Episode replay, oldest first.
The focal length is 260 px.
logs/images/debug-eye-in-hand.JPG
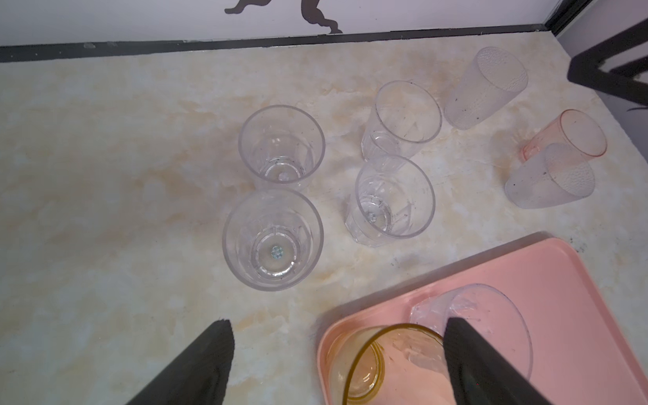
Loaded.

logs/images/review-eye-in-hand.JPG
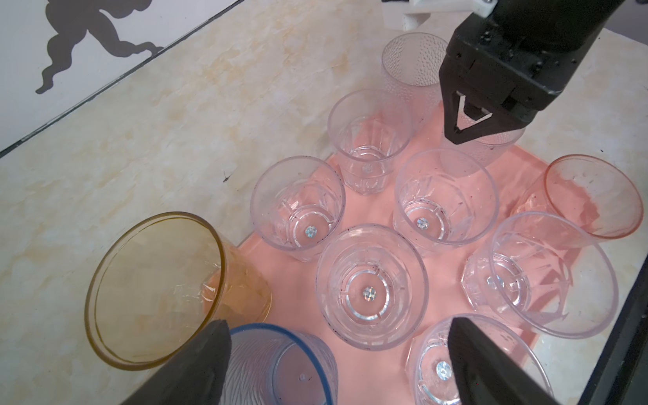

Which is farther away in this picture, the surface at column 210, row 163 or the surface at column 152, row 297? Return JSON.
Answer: {"answer": "surface at column 210, row 163"}
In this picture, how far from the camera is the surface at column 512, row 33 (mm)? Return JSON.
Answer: {"answer_mm": 142}
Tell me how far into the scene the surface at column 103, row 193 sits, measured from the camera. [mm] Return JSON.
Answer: {"answer_mm": 370}
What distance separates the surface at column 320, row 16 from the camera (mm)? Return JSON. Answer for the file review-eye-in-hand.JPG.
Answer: {"answer_mm": 464}
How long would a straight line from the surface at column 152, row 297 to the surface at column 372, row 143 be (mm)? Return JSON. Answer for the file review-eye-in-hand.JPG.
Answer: {"answer_mm": 266}
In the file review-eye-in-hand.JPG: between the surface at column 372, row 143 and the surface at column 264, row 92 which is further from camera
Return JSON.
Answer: {"answer": "surface at column 264, row 92"}
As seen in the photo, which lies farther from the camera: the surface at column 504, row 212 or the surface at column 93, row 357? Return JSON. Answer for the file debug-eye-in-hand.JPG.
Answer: {"answer": "surface at column 504, row 212"}
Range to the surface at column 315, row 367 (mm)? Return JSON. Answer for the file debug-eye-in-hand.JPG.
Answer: {"answer_mm": 280}
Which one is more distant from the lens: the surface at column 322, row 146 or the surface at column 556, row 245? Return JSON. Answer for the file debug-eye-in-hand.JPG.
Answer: {"answer": "surface at column 556, row 245"}
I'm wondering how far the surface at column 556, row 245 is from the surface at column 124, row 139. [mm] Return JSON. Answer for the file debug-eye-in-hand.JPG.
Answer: {"answer_mm": 589}
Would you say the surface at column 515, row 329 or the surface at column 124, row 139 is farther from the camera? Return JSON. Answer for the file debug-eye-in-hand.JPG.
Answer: {"answer": "surface at column 124, row 139"}
